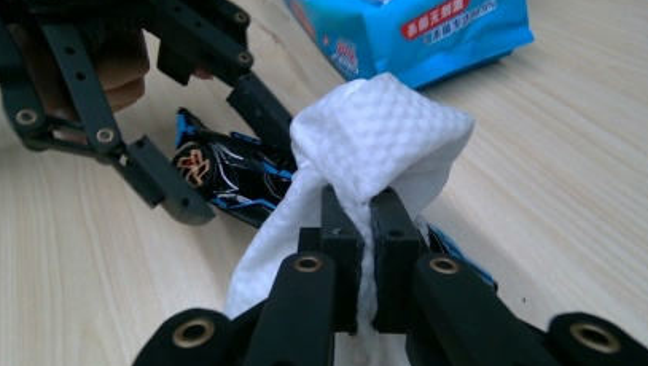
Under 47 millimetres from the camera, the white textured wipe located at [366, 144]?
no

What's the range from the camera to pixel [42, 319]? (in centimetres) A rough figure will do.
From where the picture was taken, pixel [42, 319] is about 18 centimetres away.

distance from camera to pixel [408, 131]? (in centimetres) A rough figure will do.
Pixel [408, 131] sits 9 centimetres from the camera.

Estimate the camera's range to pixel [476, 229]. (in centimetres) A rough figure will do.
Seen from the camera, pixel [476, 229] lies at a depth of 18 centimetres.

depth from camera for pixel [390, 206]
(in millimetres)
Pixel [390, 206] is at a depth of 85 millimetres.

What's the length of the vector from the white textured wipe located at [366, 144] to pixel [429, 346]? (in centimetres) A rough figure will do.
The 3D distance between the white textured wipe located at [366, 144] and pixel [429, 346] comes to 5 centimetres.

